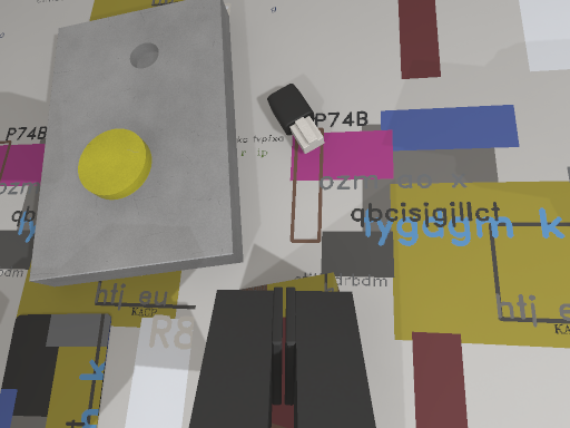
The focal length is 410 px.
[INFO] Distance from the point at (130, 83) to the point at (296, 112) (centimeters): 9.5
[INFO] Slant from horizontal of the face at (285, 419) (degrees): 45
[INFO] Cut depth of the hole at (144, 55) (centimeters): 0.8
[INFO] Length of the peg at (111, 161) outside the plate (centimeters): 0.6
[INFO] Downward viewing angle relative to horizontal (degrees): 69
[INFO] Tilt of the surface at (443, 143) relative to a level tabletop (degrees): 0
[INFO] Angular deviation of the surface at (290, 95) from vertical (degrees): 88
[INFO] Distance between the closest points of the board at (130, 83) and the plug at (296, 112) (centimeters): 2.0
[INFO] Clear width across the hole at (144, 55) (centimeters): 1.7
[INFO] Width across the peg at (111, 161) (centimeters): 3.7
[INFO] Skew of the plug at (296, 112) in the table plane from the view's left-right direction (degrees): 62
